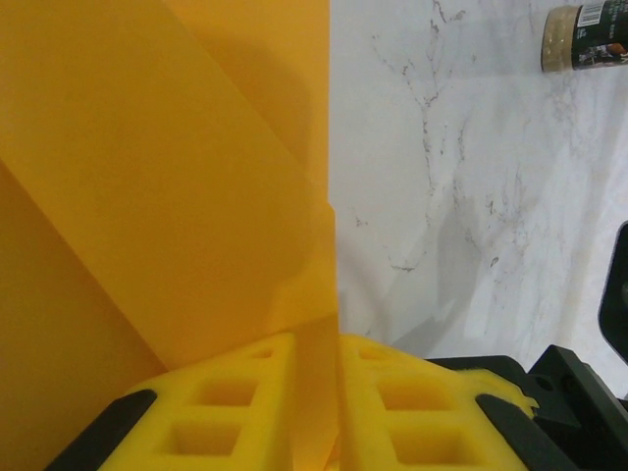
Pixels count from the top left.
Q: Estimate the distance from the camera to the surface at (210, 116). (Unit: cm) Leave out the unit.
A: 6.3
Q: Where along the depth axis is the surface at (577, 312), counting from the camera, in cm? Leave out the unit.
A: 58.6
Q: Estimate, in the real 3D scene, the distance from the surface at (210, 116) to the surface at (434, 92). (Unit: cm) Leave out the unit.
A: 10.4
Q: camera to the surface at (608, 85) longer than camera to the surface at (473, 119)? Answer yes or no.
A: Yes
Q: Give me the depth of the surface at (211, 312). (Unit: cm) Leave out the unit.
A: 7.1
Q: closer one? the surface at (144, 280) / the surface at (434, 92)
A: surface at (144, 280)
